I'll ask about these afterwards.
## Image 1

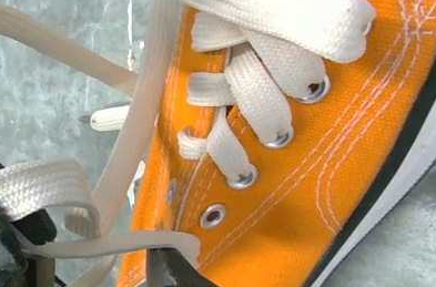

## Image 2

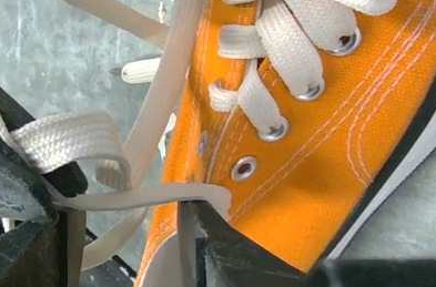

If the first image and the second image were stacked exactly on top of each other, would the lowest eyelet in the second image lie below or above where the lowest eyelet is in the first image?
above
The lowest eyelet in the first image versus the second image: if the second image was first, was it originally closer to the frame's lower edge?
no
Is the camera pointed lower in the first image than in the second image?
no
